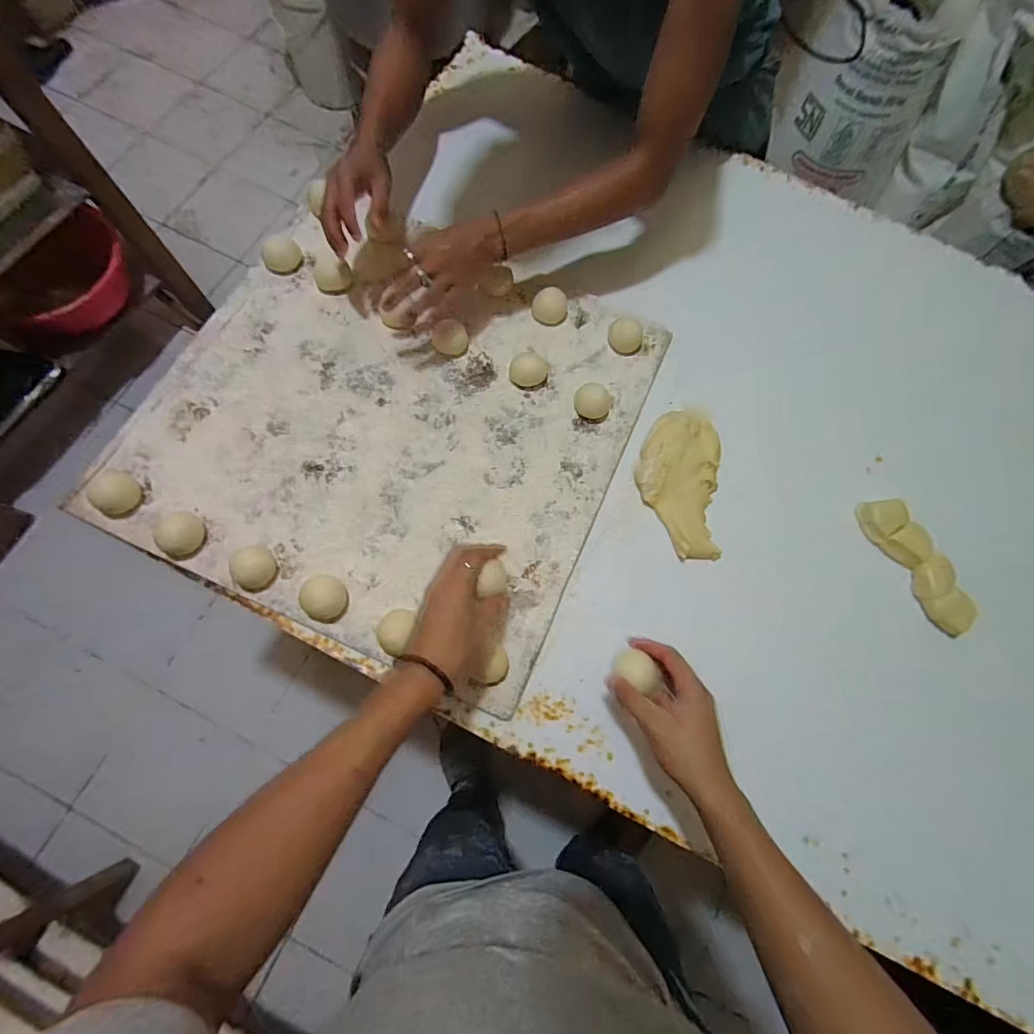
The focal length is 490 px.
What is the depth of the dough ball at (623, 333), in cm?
67.3
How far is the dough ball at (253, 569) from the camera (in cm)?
54.5
